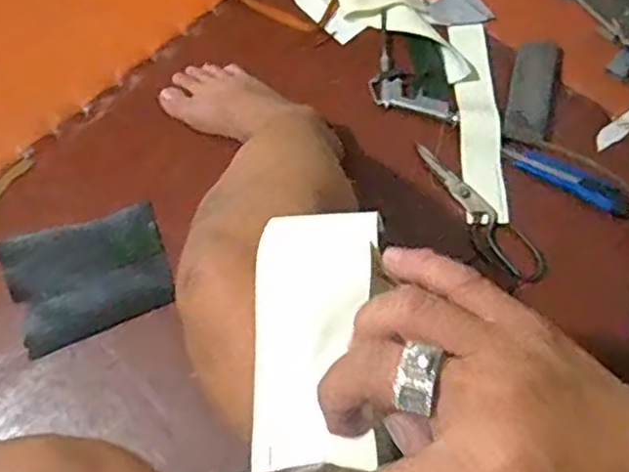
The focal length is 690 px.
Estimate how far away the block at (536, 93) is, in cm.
85.2
